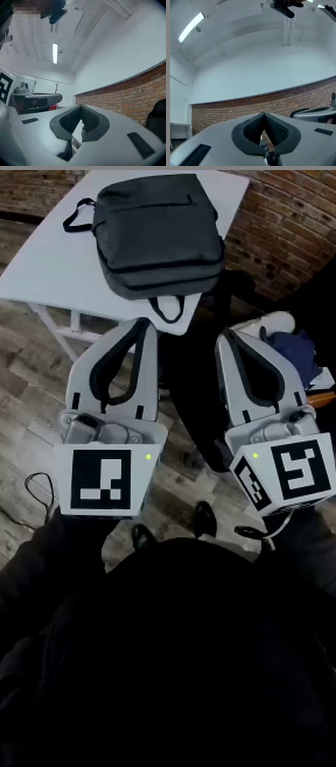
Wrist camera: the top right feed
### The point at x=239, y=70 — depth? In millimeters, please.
1423 millimeters

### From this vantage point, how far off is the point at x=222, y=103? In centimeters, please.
132.7 centimeters

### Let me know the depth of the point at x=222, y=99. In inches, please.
47.2 inches

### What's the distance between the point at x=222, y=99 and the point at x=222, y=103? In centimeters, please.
18.7 centimeters

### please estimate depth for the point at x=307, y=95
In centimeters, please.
83.5 centimeters

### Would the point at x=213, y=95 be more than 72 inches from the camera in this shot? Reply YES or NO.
NO

